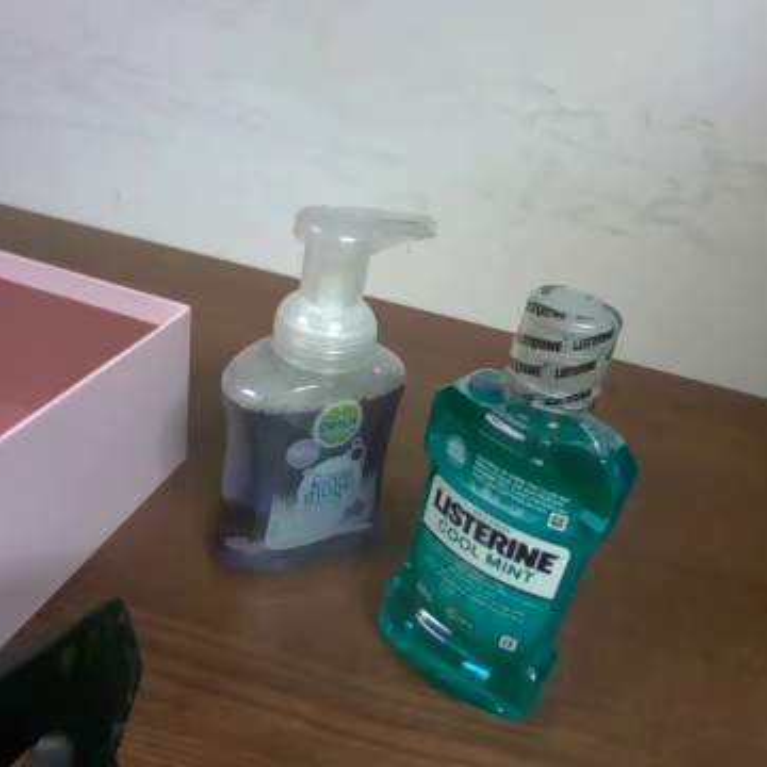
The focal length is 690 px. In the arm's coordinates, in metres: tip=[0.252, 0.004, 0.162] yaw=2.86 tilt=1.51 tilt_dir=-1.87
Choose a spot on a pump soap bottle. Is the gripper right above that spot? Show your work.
Pump soap bottle: at (312, 435)
Spot straight below the gripper: below the picture
Gap right in the picture: about -0.047 m
Gap up in the picture: about 0.178 m
Picture right, in the arm's axes = (cos(yaw), sin(yaw)) = (cos(2.86), sin(2.86)) = (-0.961, 0.278)
Picture up, in the arm's axes = (-sin(yaw), cos(yaw)) = (-0.278, -0.961)
Move = gap right * picture right + gap up * picture up = -0.047 * (-0.961, 0.278) + 0.178 * (-0.278, -0.961) = (-0.004, -0.184) m
New position = tip + move = (0.252, 0.004) + (-0.004, -0.184) = (0.248, -0.180) m
Length of the move = sqrt((-0.004)^2 + (-0.184)^2) = 0.184 m
Lined up (within 0.02 m)? 0.184 >= 0.02, so no
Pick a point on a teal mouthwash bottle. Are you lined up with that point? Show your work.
Teal mouthwash bottle: at (508, 531)
Spot straight below the gripper: below the picture
Gap right in the picture: about 0.031 m
Gap up in the picture: about 0.120 m
Picture right, in the arm's axes = (cos(yaw), sin(yaw)) = (cos(2.86), sin(2.86)) = (-0.961, 0.278)
Picture up, in the arm's axes = (-sin(yaw), cos(yaw)) = (-0.278, -0.961)
Move = gap right * picture right + gap up * picture up = 0.031 * (-0.961, 0.278) + 0.120 * (-0.278, -0.961) = (-0.063, -0.107) m
New position = tip + move = (0.252, 0.004) + (-0.063, -0.107) = (0.189, -0.103) m
Length of the move = sqrt((-0.063)^2 + (-0.107)^2) = 0.124 m
Lined up (within 0.02 m)? 0.124 >= 0.02, so no
